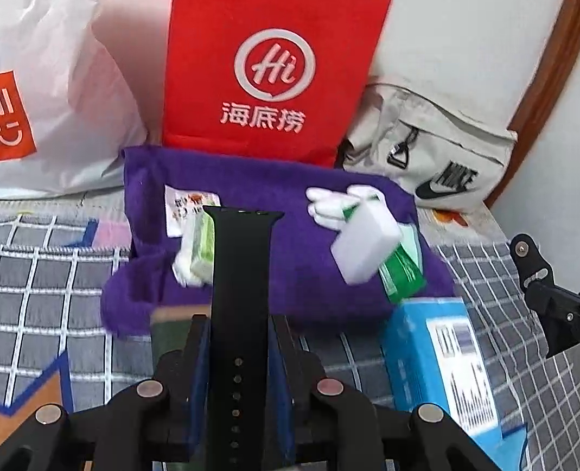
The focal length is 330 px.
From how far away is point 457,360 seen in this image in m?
0.26

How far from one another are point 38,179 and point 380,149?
0.43m

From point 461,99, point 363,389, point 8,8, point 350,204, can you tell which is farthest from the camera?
point 461,99

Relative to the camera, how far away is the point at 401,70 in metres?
0.48

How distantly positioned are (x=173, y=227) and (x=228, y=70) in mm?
174

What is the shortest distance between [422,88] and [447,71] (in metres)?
0.17

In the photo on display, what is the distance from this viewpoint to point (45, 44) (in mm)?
171

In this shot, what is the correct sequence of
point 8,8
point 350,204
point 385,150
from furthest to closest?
point 385,150 > point 350,204 > point 8,8

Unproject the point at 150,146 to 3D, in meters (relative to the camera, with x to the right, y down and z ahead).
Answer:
(-0.156, -0.103, 0.345)

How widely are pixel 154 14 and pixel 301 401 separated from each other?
17.24 inches

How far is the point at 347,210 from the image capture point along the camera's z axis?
389 millimetres

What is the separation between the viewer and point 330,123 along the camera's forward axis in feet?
1.28

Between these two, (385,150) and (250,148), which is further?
(385,150)

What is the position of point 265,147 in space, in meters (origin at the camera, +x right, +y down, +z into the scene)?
(-0.029, -0.107, 0.397)

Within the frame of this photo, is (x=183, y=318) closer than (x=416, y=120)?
Yes

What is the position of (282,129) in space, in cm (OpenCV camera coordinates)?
(-0.7, -12.5, 38.2)

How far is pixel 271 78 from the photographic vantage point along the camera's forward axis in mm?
330

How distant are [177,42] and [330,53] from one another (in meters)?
0.16

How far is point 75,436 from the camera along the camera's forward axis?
0.06 metres

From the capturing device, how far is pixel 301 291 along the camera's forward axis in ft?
1.07

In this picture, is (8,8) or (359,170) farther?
(359,170)

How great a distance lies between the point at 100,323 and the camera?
0.767 ft

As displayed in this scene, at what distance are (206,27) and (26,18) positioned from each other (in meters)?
0.17
